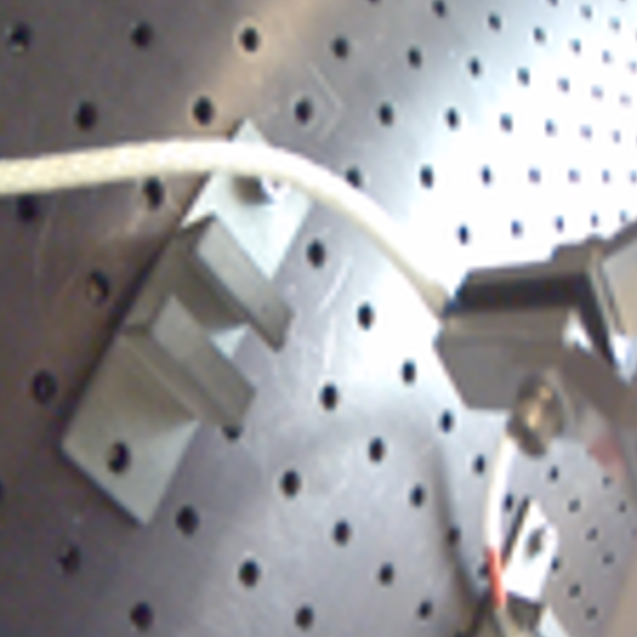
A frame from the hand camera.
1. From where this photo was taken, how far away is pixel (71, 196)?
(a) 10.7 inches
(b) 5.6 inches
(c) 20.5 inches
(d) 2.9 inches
(b)
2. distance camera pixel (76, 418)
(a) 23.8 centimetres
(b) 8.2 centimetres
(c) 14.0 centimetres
(c)
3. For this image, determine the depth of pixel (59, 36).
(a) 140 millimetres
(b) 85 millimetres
(a)
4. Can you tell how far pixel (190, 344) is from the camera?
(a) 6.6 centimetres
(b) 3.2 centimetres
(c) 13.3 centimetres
(c)
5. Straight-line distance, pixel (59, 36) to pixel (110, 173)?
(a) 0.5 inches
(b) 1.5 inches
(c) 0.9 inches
(b)
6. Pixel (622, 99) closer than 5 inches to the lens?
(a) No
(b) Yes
(a)
